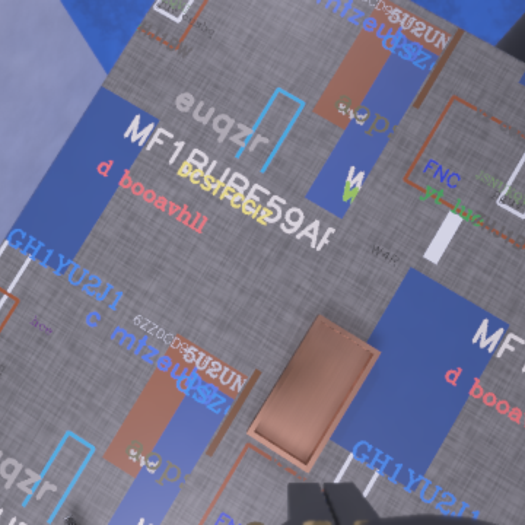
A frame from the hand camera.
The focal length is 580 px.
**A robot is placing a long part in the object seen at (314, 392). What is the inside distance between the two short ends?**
7.5 cm.

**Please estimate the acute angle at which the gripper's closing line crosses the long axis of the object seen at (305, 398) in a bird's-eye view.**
58°.

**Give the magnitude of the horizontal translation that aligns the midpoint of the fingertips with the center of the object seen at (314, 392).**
1.6 cm.

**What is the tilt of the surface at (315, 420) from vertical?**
90°.

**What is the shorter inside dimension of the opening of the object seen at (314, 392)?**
3.6 cm.

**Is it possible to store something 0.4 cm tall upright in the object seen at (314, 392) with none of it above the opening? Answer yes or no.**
Yes.

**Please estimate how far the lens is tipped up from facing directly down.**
5°.

